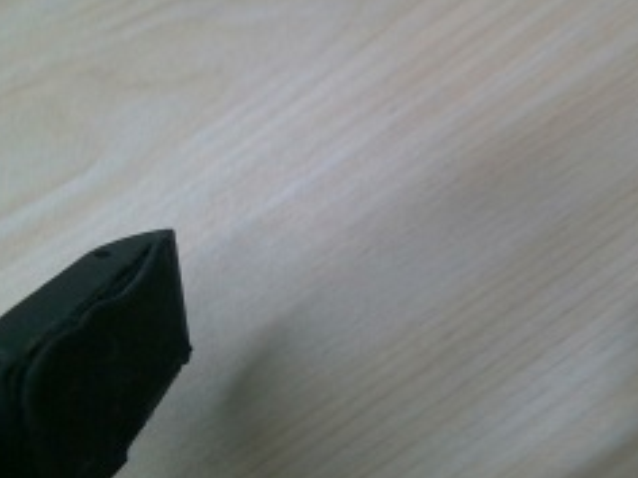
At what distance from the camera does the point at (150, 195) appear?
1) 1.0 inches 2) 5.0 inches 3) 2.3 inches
2) 5.0 inches
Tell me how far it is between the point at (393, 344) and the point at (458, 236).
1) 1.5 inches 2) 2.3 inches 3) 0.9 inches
3) 0.9 inches
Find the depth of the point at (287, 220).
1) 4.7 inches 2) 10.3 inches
1) 4.7 inches
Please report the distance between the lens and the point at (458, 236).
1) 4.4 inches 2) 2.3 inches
1) 4.4 inches
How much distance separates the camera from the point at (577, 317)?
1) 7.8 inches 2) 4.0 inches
2) 4.0 inches
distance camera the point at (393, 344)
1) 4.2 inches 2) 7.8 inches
1) 4.2 inches
